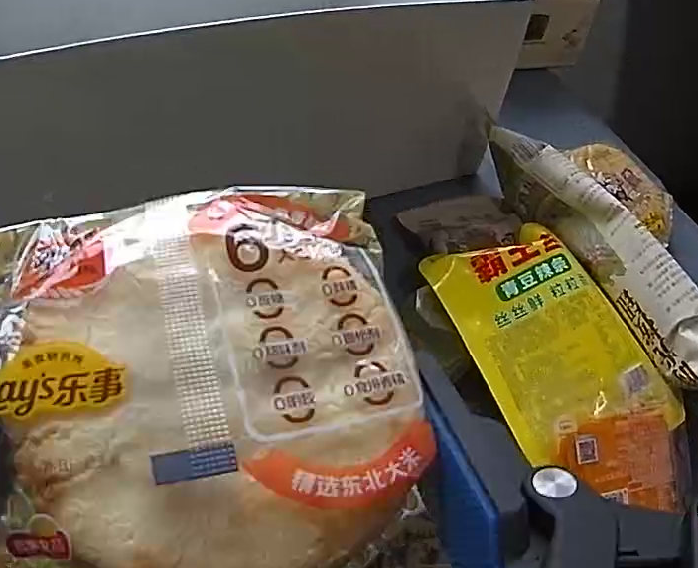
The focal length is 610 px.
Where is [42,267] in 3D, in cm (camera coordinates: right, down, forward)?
(-5.7, -0.2, 10.4)

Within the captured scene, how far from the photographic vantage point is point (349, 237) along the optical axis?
0.406ft

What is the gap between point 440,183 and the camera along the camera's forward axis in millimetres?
365

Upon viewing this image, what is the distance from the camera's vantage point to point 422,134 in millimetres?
322

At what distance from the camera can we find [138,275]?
0.339ft

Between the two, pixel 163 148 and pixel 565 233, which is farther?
pixel 565 233

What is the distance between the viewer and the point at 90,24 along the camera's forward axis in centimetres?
37.1

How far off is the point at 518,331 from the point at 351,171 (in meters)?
0.123

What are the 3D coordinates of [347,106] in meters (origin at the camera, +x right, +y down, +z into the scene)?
(0.000, -0.082, 0.279)

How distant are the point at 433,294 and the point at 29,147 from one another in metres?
0.182

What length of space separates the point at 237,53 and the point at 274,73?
2.1 centimetres

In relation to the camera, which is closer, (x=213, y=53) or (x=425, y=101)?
(x=213, y=53)

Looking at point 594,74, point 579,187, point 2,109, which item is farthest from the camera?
point 594,74

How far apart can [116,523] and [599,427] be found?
0.631ft

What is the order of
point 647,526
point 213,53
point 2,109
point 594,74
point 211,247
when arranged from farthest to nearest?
point 594,74 → point 213,53 → point 2,109 → point 211,247 → point 647,526

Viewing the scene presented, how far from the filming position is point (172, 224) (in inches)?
4.40

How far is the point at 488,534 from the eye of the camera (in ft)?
0.260

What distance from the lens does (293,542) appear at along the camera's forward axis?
0.288 ft

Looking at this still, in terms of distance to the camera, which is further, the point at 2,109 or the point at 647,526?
the point at 2,109

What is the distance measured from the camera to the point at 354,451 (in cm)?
9.6

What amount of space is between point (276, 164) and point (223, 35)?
0.079 meters

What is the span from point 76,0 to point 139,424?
37.2cm

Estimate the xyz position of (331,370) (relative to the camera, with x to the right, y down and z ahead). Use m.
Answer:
(-0.003, 0.015, 0.103)
